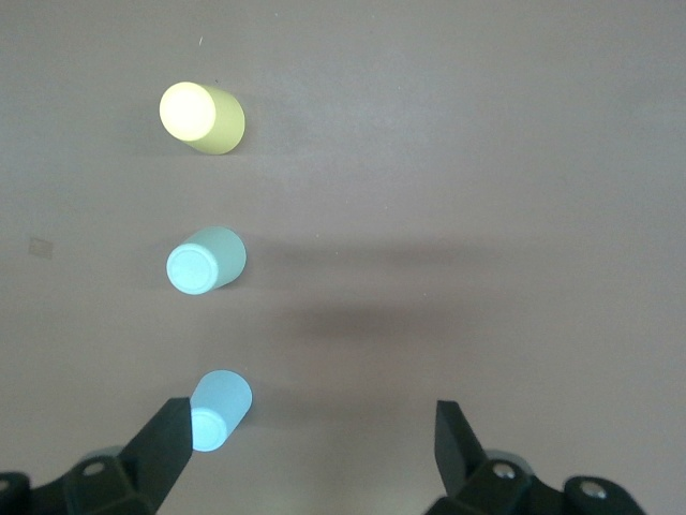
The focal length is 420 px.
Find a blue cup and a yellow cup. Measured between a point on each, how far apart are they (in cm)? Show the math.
Blue cup: at (210, 258), depth ≈ 43.6 cm
Yellow cup: at (200, 115), depth ≈ 40.3 cm
Offset in the image plane ≈ 13.9 cm
Depth offset = 43.6 − 40.3 = 3.3 cm
Total distance = √(offset in the image plane² + depth offset²) = √(13.9² + 3.3²) = 14.3 cm
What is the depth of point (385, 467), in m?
0.576
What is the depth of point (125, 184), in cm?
50.6
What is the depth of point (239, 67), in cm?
47.8
